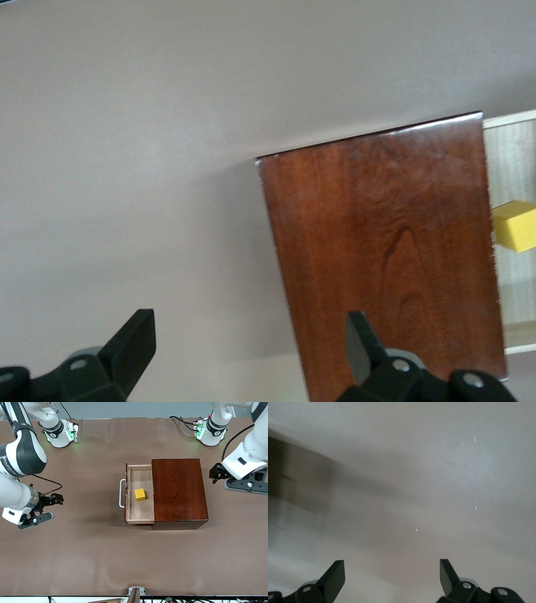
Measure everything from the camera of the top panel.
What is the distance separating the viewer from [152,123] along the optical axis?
58.9 cm

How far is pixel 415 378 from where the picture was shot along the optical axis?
9.8 centimetres

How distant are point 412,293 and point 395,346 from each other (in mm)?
77

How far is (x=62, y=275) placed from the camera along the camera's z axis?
65.9 centimetres

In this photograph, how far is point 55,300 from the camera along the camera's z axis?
0.671m

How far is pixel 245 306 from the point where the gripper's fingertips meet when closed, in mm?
503

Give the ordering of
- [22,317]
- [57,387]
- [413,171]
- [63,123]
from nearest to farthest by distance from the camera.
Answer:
[57,387], [413,171], [63,123], [22,317]

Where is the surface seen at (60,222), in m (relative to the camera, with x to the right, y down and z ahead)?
(-0.416, 0.035, 0.638)

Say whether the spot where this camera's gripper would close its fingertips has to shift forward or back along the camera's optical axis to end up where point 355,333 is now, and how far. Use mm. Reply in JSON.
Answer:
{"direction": "back", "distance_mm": 34}

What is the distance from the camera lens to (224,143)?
58.7 centimetres

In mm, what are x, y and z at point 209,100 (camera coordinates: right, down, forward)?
(-109, -185, 575)

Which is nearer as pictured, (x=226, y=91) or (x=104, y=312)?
(x=226, y=91)

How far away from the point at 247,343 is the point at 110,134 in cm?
48.6

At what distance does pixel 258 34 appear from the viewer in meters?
0.549

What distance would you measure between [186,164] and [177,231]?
5.08 inches

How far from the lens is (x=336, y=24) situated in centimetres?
53.8

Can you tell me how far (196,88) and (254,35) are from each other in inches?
5.27

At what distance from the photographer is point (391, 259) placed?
1.288ft

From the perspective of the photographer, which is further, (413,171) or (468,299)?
(468,299)

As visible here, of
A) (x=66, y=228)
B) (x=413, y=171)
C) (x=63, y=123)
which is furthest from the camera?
(x=66, y=228)

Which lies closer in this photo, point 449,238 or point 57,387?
point 57,387

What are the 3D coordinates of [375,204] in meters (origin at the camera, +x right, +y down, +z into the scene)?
(0.123, -0.001, 0.381)

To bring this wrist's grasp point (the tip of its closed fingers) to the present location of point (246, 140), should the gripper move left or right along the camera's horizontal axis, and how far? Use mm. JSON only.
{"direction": "left", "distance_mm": 33}

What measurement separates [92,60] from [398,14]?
533mm

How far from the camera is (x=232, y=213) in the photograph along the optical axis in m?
0.611

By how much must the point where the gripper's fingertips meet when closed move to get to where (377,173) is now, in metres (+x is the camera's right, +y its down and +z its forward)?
(0.134, -0.098, 0.210)

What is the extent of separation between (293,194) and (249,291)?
0.319 m
